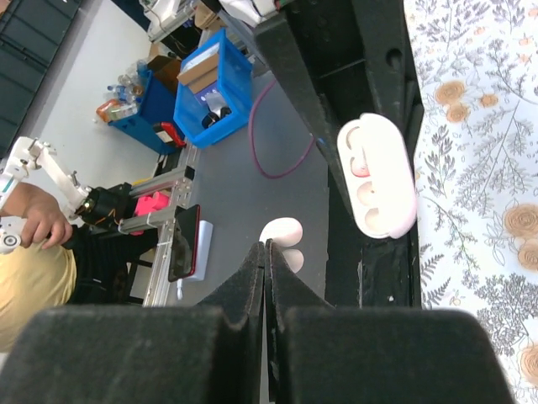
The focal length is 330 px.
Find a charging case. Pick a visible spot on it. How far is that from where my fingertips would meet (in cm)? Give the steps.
Where the fingertips would meet: at (266, 248), depth: about 14.9 cm
Charging case: at (372, 151), depth: about 16.5 cm
Ahead = object depth - fingertip depth = 16.5 - 14.9 = 1.6 cm
Right of the fingertips: about 5.3 cm
Down from the fingertips: about -4.6 cm
Straight-line distance = sqrt(ahead^2 + right^2 + down^2) = sqrt(1.6^2 + 5.3^2 + (-4.6)^2) = 7.2 cm
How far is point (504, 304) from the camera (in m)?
0.345
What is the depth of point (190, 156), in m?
0.864
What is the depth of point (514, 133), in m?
0.402
